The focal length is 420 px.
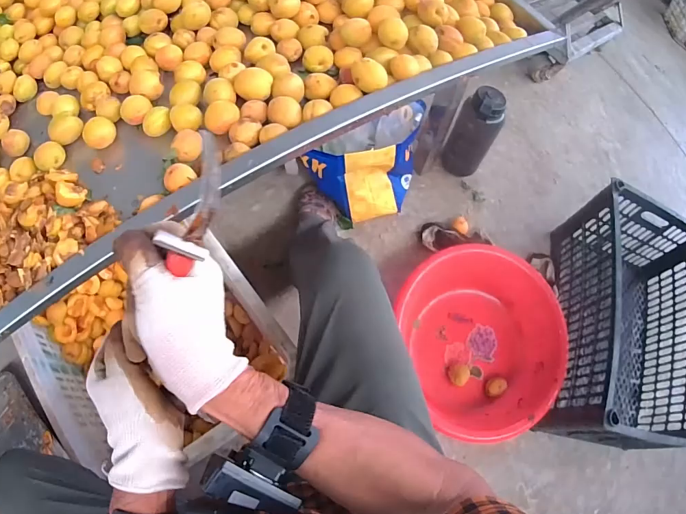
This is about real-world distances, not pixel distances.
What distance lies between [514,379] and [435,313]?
235mm

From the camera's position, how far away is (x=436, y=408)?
31.66 inches

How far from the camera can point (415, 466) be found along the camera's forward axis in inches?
9.89

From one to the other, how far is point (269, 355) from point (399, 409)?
0.309m

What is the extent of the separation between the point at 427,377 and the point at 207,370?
2.222 feet

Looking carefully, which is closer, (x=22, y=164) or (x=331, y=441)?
(x=331, y=441)

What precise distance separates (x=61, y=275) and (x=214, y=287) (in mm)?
223

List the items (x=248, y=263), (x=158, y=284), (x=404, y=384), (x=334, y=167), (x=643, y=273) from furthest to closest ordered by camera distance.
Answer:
(x=643, y=273), (x=248, y=263), (x=334, y=167), (x=404, y=384), (x=158, y=284)

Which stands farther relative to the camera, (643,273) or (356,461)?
(643,273)

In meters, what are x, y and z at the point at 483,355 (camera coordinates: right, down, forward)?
(0.312, 0.209, 0.870)

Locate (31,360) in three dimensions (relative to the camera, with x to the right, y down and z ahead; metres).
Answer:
(-0.473, 0.151, 0.498)

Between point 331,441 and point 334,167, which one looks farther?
point 334,167

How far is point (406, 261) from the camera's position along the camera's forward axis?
0.939 meters

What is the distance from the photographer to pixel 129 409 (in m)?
0.249

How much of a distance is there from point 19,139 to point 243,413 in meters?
0.535

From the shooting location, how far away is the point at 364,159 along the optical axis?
776 mm

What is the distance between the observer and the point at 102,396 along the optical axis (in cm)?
25.8

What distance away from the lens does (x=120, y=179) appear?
0.474m

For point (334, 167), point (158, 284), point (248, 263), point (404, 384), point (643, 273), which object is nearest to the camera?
point (158, 284)

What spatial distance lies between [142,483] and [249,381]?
4.47 inches

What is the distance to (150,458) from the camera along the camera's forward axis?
246 millimetres

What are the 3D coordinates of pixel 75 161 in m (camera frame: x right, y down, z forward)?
(-0.360, -0.141, 0.482)

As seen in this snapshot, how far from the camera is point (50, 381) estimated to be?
0.509 metres
